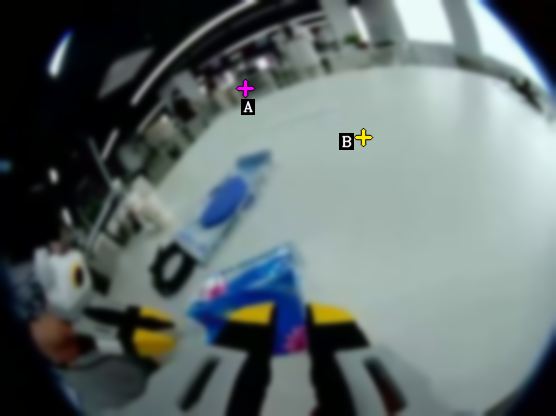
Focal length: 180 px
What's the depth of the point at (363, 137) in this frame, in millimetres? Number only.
269
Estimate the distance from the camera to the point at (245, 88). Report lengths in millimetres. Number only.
2198
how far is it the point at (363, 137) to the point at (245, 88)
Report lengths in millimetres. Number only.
2725
